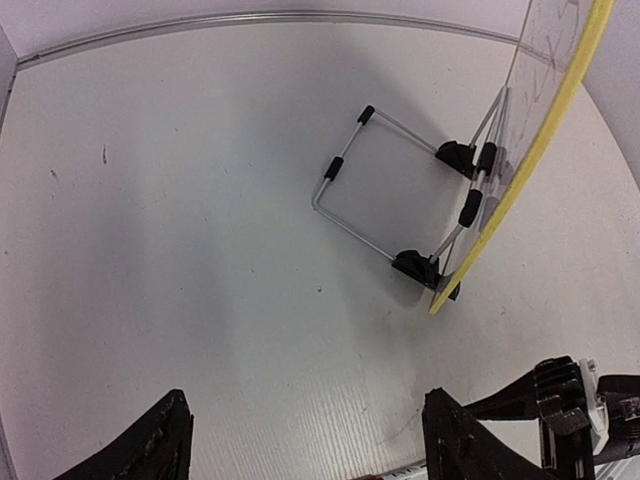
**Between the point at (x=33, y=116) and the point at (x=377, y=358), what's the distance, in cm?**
Approximately 48 centimeters.

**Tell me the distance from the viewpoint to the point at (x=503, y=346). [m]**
It's about 0.33 meters away.

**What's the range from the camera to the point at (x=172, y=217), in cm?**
Roughly 30 centimeters from the viewpoint.

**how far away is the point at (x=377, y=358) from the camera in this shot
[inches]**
Depth: 12 inches.

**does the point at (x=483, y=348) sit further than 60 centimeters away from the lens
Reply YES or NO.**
NO.

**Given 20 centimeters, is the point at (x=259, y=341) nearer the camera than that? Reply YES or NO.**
NO.

